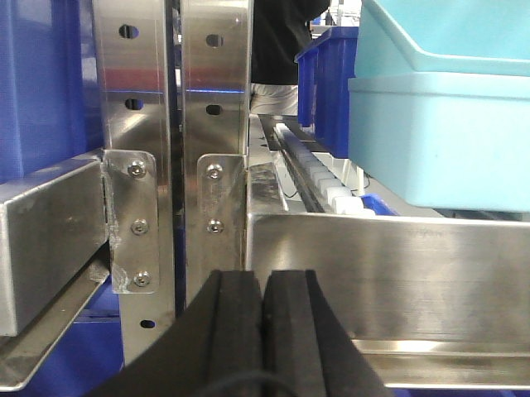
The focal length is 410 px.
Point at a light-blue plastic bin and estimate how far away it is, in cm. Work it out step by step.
Pixel: (442, 138)
Edge pixels: (439, 73), (439, 208)
Size in pixels = 208 - 73 = 135 px
True size ≈ 10.6 cm
Distance from the camera = focal length * true size / size in pixels = 410 * 10.6 / 135 = 32.2 cm
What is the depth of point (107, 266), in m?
0.348
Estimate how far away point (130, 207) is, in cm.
32.3
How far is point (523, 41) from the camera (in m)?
0.527
